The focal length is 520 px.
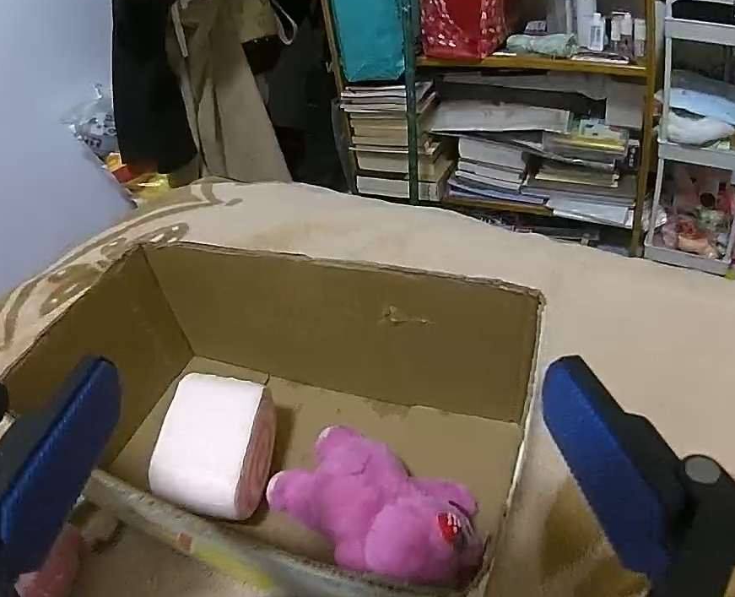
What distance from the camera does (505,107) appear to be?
101.5cm

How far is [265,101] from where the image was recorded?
1.15m

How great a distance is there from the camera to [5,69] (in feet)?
3.06

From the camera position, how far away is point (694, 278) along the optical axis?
37.9 cm

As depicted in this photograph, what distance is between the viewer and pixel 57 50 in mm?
1020

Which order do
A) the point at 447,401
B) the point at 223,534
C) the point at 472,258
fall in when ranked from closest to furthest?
the point at 223,534, the point at 447,401, the point at 472,258

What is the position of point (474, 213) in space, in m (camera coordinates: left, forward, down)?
(-0.245, 1.160, -0.189)

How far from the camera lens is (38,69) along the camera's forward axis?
998 mm

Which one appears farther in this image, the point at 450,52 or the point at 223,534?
the point at 450,52

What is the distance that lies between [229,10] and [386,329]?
102.3 centimetres

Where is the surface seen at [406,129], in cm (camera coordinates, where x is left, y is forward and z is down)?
(-8.4, 104.4, -34.9)

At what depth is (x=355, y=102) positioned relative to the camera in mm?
1070

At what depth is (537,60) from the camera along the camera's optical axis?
87.8 centimetres

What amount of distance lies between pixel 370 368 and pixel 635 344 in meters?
0.19

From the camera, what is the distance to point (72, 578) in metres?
0.24

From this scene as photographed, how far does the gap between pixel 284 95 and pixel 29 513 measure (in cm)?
123.3

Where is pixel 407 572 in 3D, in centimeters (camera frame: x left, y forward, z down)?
(-1.8, 19.8, 11.6)

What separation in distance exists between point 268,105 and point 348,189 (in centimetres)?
28.7

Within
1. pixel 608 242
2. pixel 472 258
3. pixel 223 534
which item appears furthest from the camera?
pixel 608 242

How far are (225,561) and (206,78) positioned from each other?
110.5cm

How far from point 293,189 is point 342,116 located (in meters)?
0.60

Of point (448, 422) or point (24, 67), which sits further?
point (24, 67)

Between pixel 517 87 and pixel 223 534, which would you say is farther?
pixel 517 87
